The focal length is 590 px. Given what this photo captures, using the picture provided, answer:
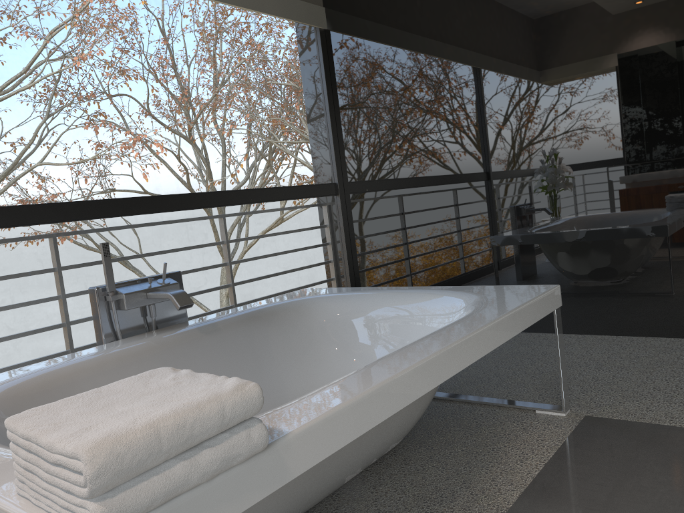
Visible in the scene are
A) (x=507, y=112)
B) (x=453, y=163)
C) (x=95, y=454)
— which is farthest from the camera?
(x=453, y=163)

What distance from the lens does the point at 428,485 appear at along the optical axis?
6.16 feet

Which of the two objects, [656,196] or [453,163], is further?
[453,163]

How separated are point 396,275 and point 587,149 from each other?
1.51m

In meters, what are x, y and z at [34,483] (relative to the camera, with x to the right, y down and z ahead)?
(-0.48, 0.36, 0.92)

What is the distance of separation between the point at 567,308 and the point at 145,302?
2385mm

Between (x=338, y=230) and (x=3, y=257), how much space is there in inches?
200

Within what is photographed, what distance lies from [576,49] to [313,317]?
6.80 ft

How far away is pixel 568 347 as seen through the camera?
127 inches

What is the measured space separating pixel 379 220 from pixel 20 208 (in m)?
2.33

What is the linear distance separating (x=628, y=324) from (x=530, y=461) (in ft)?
5.46

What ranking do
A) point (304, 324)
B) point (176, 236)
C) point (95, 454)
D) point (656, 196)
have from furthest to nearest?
point (176, 236) > point (656, 196) > point (304, 324) > point (95, 454)

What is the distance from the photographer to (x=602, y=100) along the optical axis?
3208mm

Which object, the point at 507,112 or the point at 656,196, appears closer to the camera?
the point at 656,196

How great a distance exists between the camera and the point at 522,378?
280 centimetres

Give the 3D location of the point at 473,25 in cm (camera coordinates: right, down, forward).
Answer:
(80, -136, 359)

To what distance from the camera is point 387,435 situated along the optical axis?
6.13 ft

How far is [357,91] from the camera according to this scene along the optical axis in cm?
417

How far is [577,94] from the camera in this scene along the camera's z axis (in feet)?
10.8

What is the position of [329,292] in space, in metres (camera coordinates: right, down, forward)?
(-0.06, 0.20, 2.86)

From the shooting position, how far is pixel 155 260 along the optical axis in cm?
456

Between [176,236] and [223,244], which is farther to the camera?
[223,244]

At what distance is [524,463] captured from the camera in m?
1.94
